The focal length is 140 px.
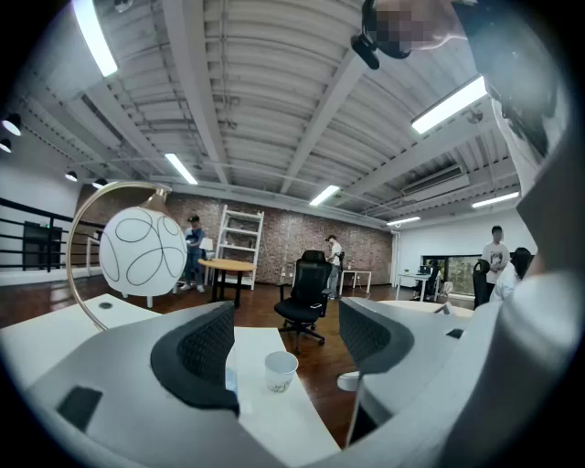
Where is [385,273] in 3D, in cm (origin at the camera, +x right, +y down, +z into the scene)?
(425.6, 193.5, 530.3)

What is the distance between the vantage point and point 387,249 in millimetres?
5472

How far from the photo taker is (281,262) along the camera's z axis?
165.02 inches

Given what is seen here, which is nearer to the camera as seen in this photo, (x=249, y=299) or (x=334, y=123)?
(x=334, y=123)

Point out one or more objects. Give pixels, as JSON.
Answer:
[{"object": "lamp", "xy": [143, 251]}, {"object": "cup", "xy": [281, 371]}]

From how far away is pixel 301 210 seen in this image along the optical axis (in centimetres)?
450.5

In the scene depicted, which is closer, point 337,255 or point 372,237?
point 337,255

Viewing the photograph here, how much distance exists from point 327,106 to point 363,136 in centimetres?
102.2

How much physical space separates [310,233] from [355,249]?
6.443 feet

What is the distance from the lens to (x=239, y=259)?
3.859 metres

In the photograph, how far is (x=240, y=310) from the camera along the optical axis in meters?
2.074

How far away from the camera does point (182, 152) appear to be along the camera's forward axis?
249.7 cm

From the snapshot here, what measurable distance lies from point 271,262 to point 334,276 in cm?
187.4

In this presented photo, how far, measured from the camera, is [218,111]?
1581mm

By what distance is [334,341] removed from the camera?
1.468 m

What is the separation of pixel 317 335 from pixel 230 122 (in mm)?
3403

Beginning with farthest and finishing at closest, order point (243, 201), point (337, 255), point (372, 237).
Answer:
point (372, 237) > point (243, 201) > point (337, 255)

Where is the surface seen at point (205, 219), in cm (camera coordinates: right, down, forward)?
(-252.4, -32.1, 372.7)
